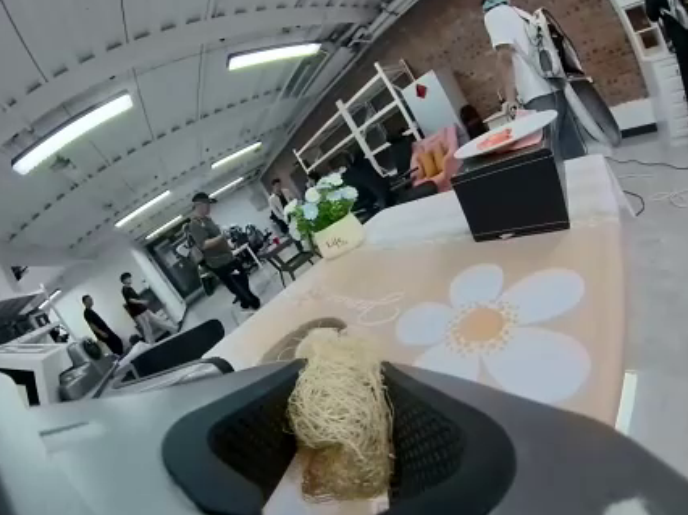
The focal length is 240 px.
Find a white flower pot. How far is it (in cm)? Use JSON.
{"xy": [344, 234], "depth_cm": 57.7}
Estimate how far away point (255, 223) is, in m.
4.549
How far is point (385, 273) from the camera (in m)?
0.387
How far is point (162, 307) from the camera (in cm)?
450.0
